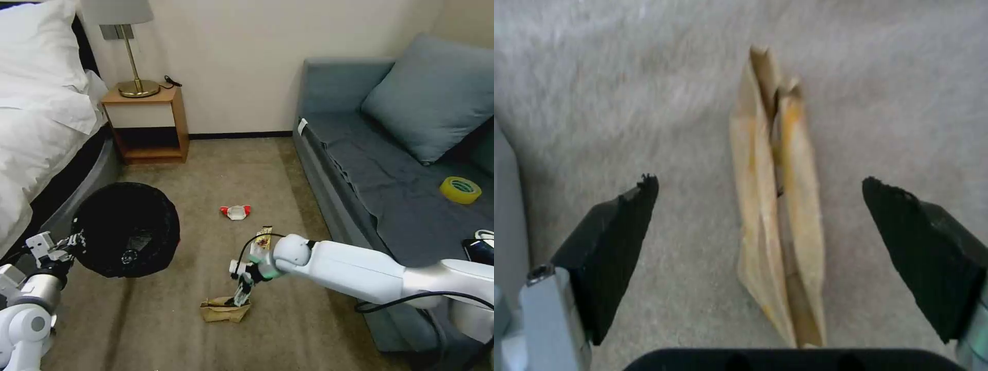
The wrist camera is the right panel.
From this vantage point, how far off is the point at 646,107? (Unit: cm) 28.8 centimetres
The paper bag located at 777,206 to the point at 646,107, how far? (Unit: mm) 176 millimetres
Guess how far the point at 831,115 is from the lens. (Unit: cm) 26.4 centimetres
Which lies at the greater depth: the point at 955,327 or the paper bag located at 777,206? The paper bag located at 777,206
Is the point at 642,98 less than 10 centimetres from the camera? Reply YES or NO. NO
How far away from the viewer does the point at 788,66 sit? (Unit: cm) 27.5 centimetres
